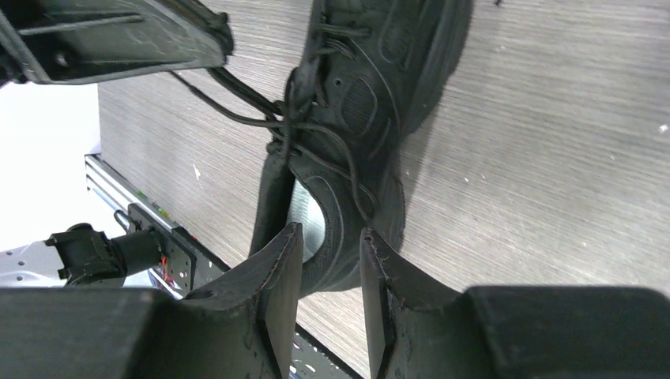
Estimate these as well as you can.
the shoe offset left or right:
29 millimeters to the right
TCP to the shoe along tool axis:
96 millimeters
